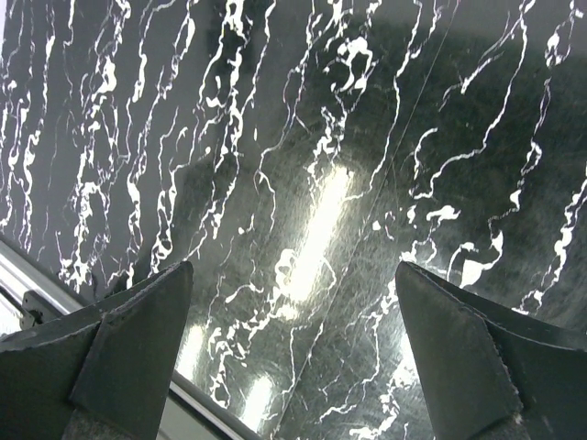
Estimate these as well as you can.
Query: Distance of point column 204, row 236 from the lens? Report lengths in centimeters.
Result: Close to 38.2 cm.
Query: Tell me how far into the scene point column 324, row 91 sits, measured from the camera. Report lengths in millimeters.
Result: About 308 mm.
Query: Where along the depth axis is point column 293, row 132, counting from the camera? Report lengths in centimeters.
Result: The depth is 32.5 cm.
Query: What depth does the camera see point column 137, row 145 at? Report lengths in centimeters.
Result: The depth is 41.4 cm.
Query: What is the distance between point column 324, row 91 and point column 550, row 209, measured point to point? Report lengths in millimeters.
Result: I'd say 194 mm.
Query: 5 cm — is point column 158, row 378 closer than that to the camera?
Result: No.
